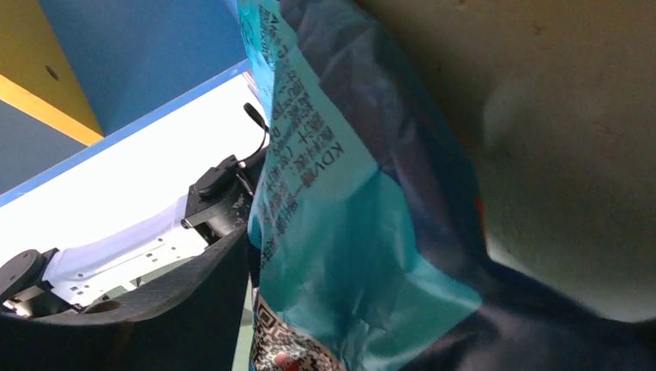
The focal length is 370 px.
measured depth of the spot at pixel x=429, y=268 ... 6.6cm.
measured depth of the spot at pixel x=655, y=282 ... 6.3cm.
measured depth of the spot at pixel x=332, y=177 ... 8.0cm.
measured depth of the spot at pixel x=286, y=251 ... 8.7cm.
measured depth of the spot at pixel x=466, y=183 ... 7.2cm.
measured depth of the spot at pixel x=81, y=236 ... 78.1cm.
